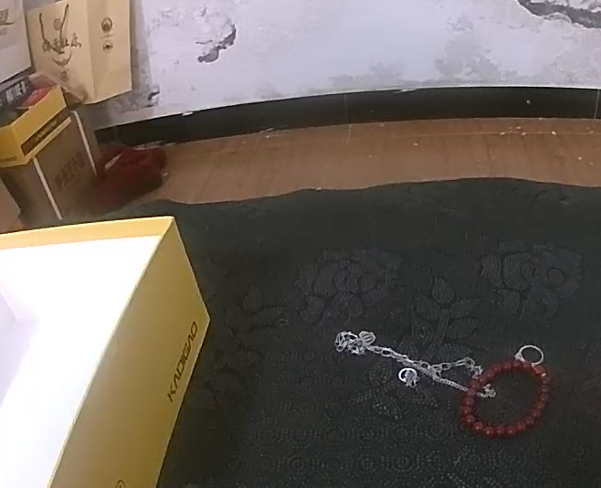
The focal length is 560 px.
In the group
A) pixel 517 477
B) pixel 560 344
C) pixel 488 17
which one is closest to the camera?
pixel 517 477

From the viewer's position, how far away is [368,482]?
1.086 ft

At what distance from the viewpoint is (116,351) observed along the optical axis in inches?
12.92

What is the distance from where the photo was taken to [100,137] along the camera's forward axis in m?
1.89

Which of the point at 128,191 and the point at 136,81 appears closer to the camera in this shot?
the point at 128,191

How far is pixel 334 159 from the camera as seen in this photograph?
62.80 inches

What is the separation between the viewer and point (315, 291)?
1.594 ft

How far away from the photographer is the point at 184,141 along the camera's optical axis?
1.86 meters

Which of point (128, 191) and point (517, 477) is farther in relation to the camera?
point (128, 191)

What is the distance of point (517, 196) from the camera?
21.64 inches

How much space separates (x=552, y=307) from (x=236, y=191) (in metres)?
1.20

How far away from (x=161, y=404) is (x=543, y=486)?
26.4 cm

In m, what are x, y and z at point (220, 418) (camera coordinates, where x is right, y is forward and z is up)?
(-0.062, 0.394, -0.124)

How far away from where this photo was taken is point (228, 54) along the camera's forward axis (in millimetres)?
1676

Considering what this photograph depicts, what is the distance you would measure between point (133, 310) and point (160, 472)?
0.380ft

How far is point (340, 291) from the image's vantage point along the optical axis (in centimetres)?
47.9

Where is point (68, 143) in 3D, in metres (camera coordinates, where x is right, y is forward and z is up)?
(-0.680, 1.503, 0.302)

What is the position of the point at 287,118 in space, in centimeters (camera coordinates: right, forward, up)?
(-5.4, 177.6, 40.2)

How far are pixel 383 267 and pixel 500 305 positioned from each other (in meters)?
0.11

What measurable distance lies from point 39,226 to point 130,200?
29.4cm

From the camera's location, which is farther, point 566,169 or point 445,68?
point 445,68

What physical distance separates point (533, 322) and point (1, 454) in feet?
1.50

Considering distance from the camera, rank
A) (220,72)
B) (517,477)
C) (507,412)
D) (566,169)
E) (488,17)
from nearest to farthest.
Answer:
(517,477) < (507,412) < (566,169) < (488,17) < (220,72)
